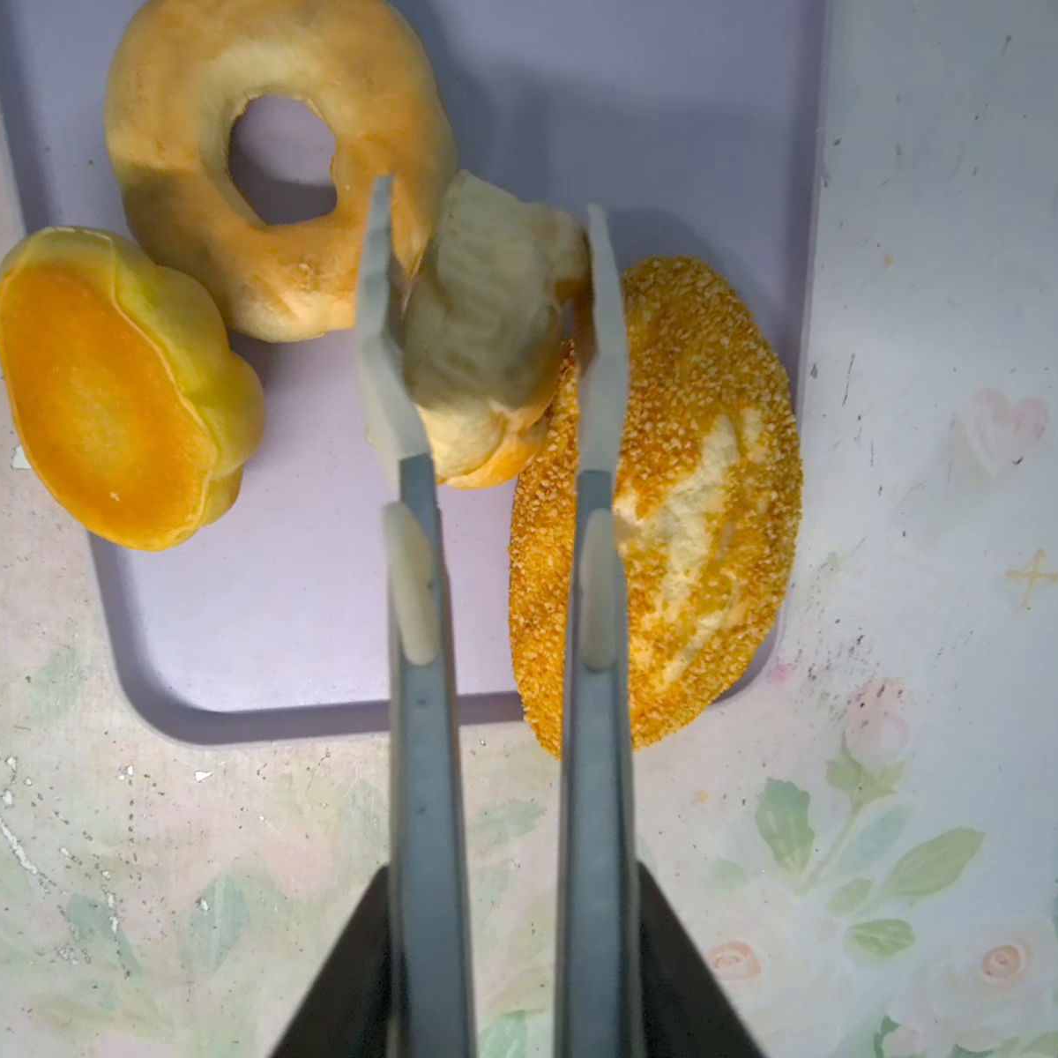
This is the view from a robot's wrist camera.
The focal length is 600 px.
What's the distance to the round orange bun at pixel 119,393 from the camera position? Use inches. ~6.6 inches
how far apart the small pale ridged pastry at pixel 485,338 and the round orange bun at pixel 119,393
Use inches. ~4.2 inches
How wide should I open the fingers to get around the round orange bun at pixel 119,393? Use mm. ~72 millimetres
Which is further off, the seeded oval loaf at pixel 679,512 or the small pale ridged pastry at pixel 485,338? the seeded oval loaf
